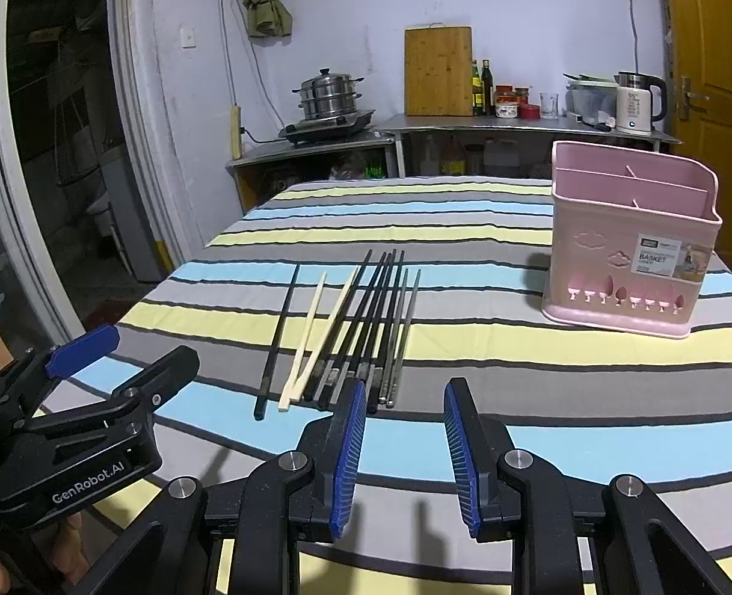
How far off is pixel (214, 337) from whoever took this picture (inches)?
13.9
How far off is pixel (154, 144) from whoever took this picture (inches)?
45.2
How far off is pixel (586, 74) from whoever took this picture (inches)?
49.0
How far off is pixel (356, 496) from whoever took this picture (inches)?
7.6
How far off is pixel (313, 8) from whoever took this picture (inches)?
55.8
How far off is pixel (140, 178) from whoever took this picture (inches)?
50.0
